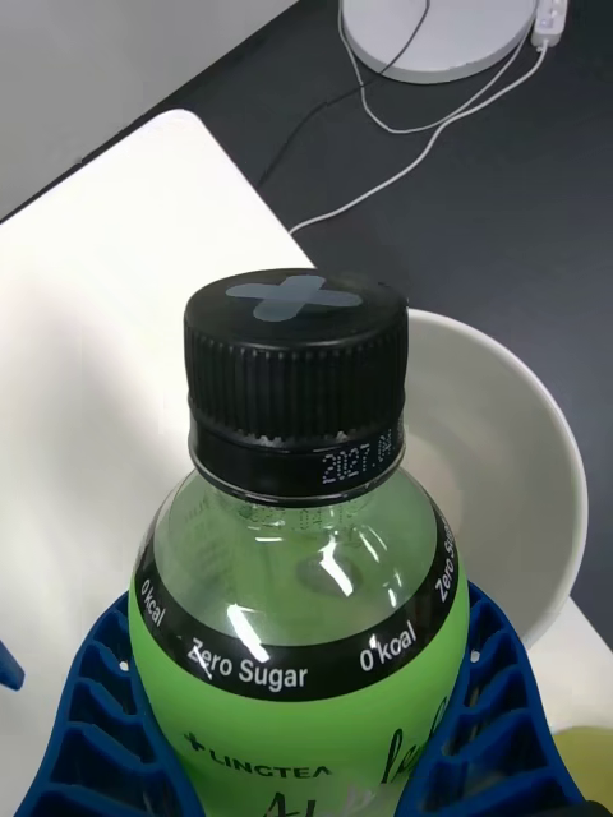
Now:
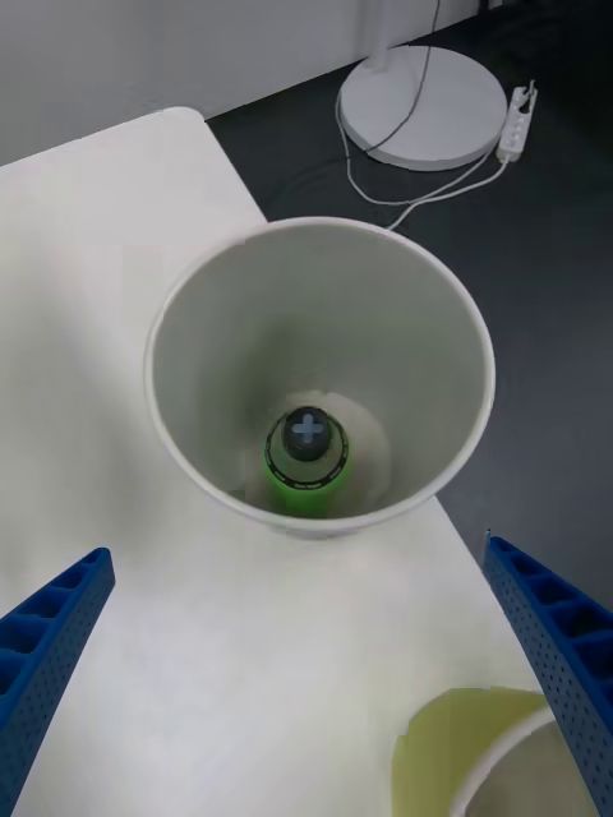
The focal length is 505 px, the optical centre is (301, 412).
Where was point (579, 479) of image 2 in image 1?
out of view
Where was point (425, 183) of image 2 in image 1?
[453, 95]
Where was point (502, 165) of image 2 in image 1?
[541, 54]
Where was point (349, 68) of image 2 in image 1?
out of view
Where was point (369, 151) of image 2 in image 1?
[384, 71]
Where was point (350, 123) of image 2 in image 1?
[357, 41]
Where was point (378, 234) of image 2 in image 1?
[427, 315]
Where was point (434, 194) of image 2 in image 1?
[466, 107]
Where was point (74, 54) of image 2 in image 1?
[52, 38]
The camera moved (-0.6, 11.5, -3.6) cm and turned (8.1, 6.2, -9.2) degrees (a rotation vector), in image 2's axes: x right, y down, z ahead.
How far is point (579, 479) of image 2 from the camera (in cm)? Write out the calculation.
Same point in image 1: out of view, so can't triangulate
Estimated depth ≈ 121.9 cm
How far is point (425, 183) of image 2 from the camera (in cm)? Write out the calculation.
Same point in image 1: (453, 95)
Lens distortion: too large to triangulate
Estimated depth ≈ 161.4 cm
